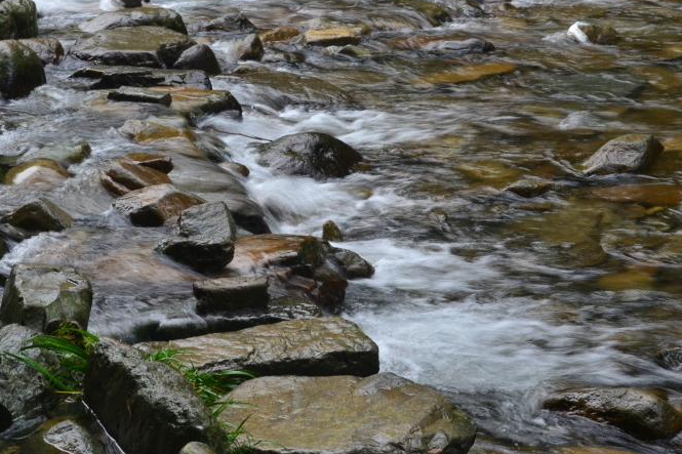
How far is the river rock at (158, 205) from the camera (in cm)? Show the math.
Opposite edges: (123, 215), (201, 198)
Actual size ≈ 34.2 cm
Size in the image = √((201 − 123)² + (215 − 198)²) = 80 px
Focal length ≈ 910 px
Depth = focal length × actual size ÷ size in the image = 910 × 34.2 ÷ 80 = 389.0 cm
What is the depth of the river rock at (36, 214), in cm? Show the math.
Opposite edges: (0, 221), (70, 216)
Actual size ≈ 28.6 cm
Size in the image = √((70 − 0)² + (221 − 216)²) = 70 px
Depth = focal length × actual size ÷ size in the image = 910 × 28.6 ÷ 70 = 371.8 cm
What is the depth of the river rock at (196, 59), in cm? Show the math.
Opposite edges: (174, 63), (220, 71)
Actual size ≈ 30.7 cm
Size in the image = √((220 − 174)² + (71 − 63)²) = 47 px
Depth = focal length × actual size ÷ size in the image = 910 × 30.7 ÷ 47 = 594.4 cm
